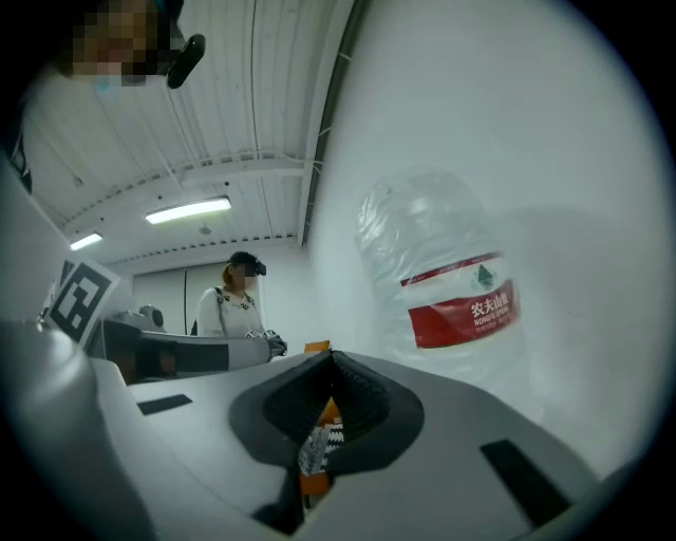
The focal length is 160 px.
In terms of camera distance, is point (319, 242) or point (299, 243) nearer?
point (319, 242)

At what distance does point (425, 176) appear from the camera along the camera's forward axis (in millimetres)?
217

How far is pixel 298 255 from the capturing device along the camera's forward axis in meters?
3.11

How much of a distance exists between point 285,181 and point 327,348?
7.287 ft

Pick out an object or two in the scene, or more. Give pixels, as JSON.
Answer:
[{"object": "large clear plastic water bottle", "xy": [443, 274]}]

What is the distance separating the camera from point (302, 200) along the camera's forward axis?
1.97 metres

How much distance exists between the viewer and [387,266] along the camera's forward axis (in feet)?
0.79

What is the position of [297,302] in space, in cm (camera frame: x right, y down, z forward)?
(-69.9, 54.1, 282.0)

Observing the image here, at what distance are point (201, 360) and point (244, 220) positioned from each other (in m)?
2.81

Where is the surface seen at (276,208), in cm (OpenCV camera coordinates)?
(-91.3, -98.5, 226.1)

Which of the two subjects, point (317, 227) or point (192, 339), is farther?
point (317, 227)

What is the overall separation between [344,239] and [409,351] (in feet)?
3.49

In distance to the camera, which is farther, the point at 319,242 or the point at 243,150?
the point at 319,242

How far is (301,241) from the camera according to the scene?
3019 mm

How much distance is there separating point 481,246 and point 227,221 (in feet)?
9.64

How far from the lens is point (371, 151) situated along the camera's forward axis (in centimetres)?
68.6

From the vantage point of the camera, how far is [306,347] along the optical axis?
2076 mm

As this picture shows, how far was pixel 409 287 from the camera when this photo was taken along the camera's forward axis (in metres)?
0.20
